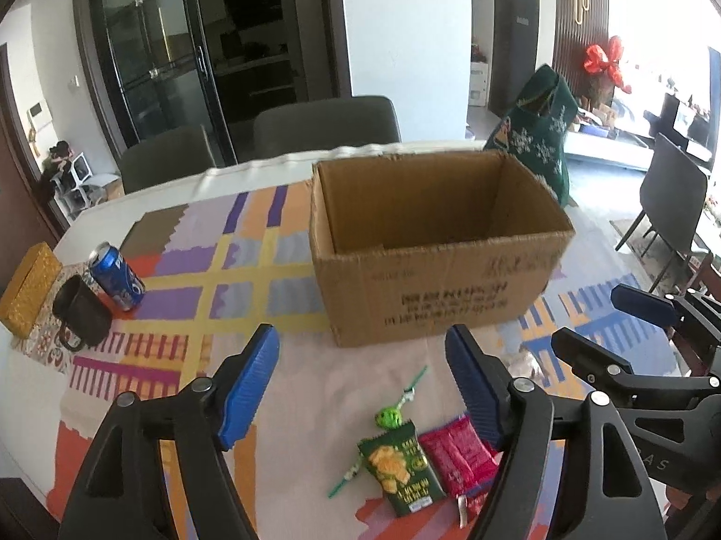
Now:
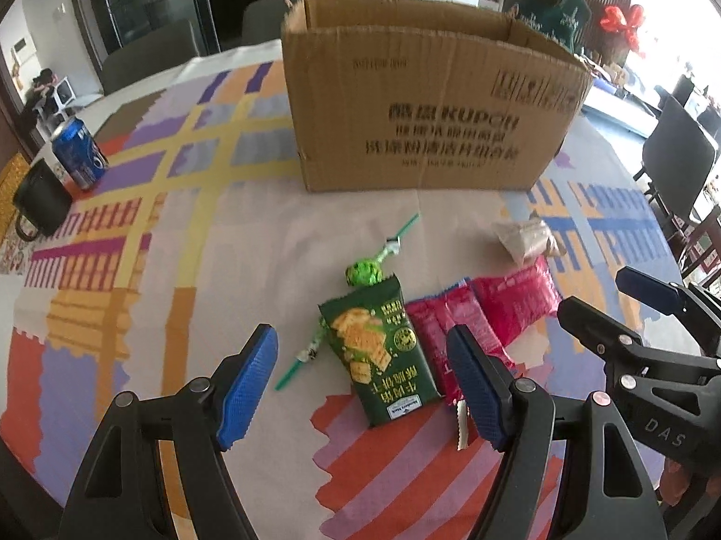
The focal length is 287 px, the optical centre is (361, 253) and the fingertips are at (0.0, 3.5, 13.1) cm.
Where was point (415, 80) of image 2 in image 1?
[421, 279]
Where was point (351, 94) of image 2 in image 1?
[371, 295]
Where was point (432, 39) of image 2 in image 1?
[434, 253]
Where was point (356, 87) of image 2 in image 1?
[375, 290]
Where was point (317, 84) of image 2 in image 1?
[345, 292]
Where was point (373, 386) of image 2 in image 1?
[398, 493]
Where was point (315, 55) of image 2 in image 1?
[341, 275]
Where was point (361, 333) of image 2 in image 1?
[388, 462]
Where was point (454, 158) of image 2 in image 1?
[456, 316]
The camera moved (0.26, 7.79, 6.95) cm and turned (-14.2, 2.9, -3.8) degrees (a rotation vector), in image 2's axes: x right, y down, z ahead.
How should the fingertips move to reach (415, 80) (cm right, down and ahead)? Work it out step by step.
Same point in image 1: (421, 279)
Lens distortion: too large to triangulate
Depth ~ 15.5 cm
Right of the camera ~ 3.4 cm
Down from the camera ~ -11.0 cm
Offset = (right, down, depth) - fingertips = (3.4, -11.0, 15.5) - (0.0, 3.5, 13.1) = (3.4, -14.5, 2.4) cm
Would the fingertips close on that exact spot? no
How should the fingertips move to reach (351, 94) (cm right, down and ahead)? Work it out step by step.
Same point in image 1: (371, 295)
Lens distortion: too large to triangulate
Depth ~ 16.4 cm
Right of the camera ~ -0.7 cm
Down from the camera ~ -10.2 cm
Offset = (right, down, depth) - fingertips = (-0.7, -10.2, 16.4) - (0.0, 3.5, 13.1) = (-0.7, -13.7, 3.3) cm
Would the fingertips close on that exact spot? no
